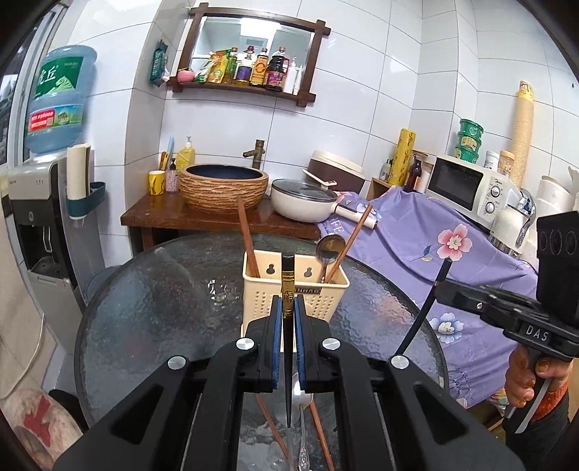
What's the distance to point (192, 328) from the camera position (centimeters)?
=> Around 35 centimeters
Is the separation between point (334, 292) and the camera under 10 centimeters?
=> No
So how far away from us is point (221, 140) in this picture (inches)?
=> Around 41 inches
